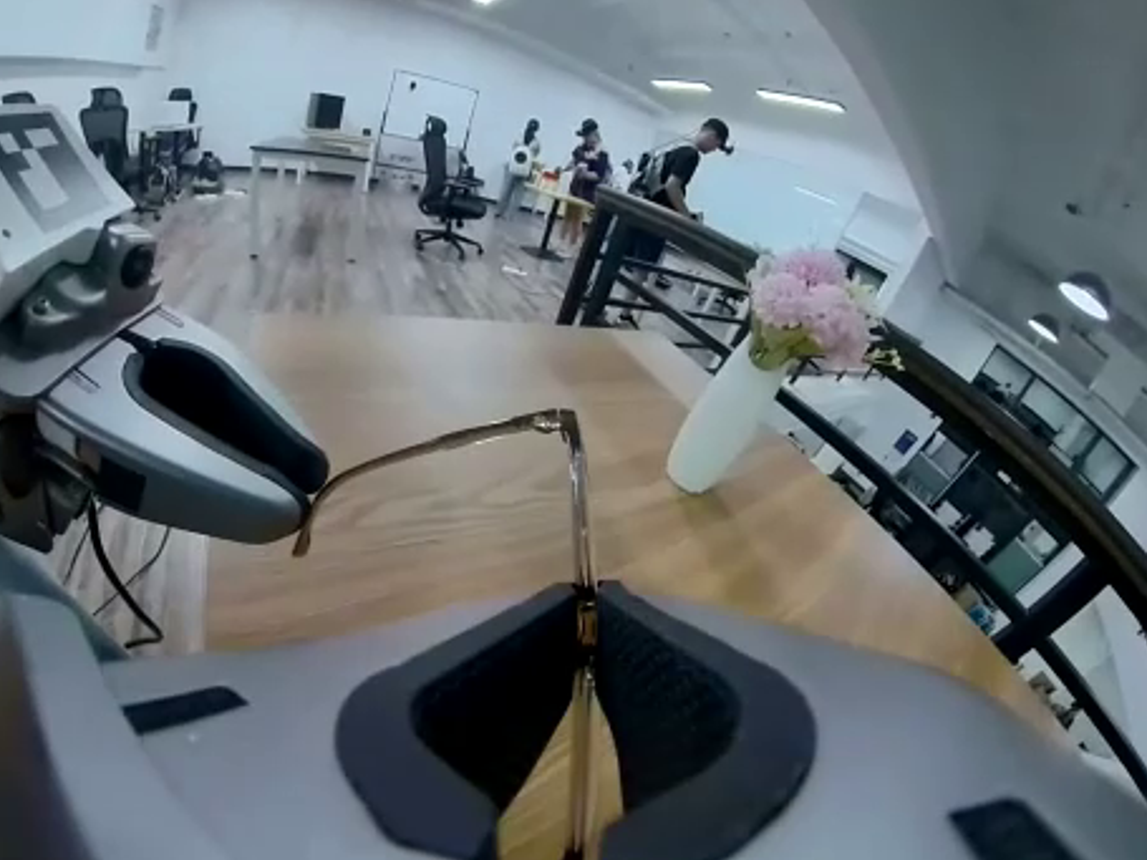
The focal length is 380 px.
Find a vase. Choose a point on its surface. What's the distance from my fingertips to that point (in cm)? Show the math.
Where the fingertips would meet: pixel (566, 575), depth ≈ 10.7 cm
Vase: pixel (724, 422), depth ≈ 39.3 cm
Forward = object depth - fingertip depth = 39.3 - 10.7 = 28.6 cm
Right of the fingertips ≈ 15.1 cm
Down from the fingertips ≈ -2.5 cm
Straight-line distance = √(forward² + right² + down²) = √(28.6² + 15.1² + (-2.5)²) = 32.4 cm
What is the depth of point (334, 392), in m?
0.370
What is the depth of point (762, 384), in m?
0.363
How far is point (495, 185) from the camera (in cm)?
495.7
